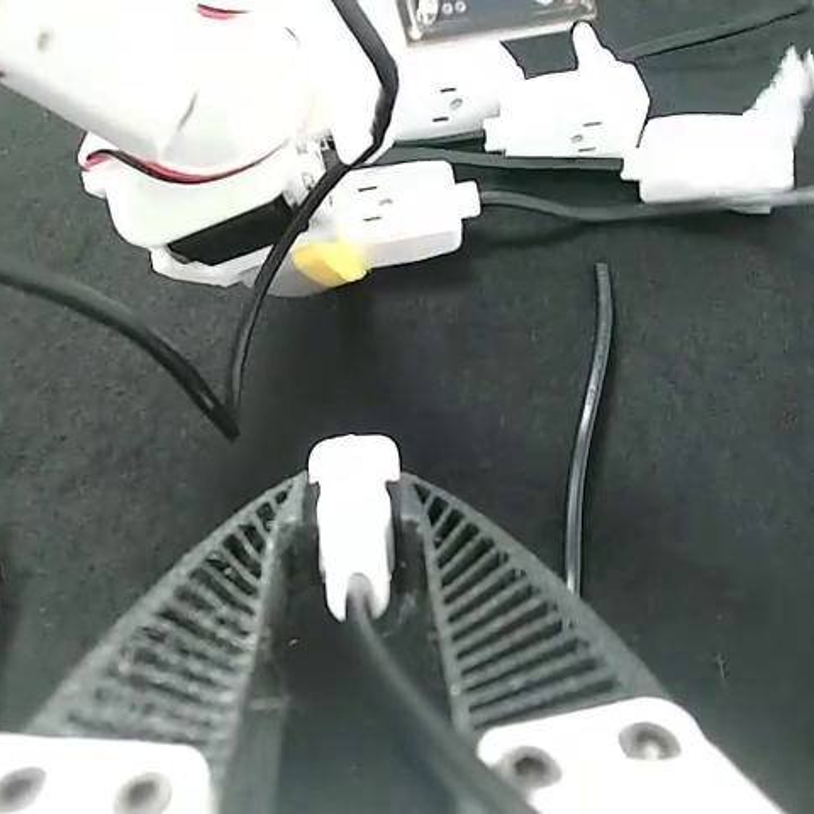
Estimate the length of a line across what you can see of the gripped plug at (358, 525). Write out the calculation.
True size ~ 1.2 cm
Edge pixels: (318, 530), (392, 522)
Apparent size = sqrt((392 - 318)**2 + (530 - 522)**2) = 74 px
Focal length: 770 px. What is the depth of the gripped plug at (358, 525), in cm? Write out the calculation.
Distance = focal length * true size / apparent size = 770 * 1.2 / 74 = 12.5 cm
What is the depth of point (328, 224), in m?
0.235
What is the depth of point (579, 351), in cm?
25.9
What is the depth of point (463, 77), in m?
0.272
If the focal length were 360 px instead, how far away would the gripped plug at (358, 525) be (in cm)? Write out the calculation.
Distance = focal length * true size / apparent size = 360 * 1.2 / 74 = 5.8 cm
